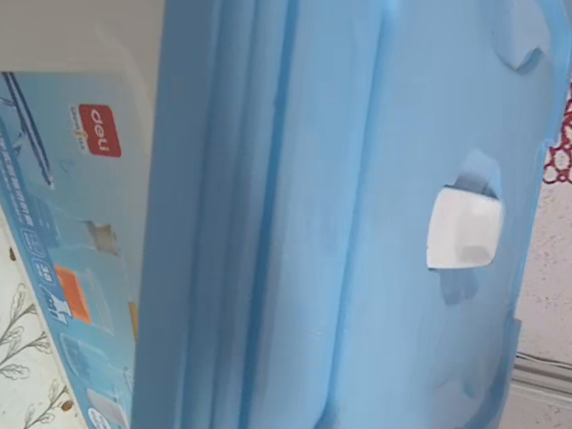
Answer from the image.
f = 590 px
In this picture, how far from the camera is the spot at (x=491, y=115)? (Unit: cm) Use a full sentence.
The spot at (x=491, y=115) lies at roughly 23.3 cm from the camera.
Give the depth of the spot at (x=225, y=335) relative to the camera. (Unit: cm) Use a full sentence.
The spot at (x=225, y=335) has a depth from the camera of 9.7 cm.
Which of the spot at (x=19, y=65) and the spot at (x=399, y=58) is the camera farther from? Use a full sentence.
In terms of distance to the camera, between the spot at (x=19, y=65) and the spot at (x=399, y=58) the larger belongs to the spot at (x=19, y=65).
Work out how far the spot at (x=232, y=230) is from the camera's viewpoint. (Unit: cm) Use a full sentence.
Along the camera's viewing axis, the spot at (x=232, y=230) is 9.6 cm out.
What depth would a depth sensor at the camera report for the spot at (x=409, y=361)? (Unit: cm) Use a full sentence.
The camera sees the spot at (x=409, y=361) at a depth of 18.7 cm.
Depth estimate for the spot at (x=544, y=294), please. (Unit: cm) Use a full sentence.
The spot at (x=544, y=294) appears at a camera distance of 81.0 cm.
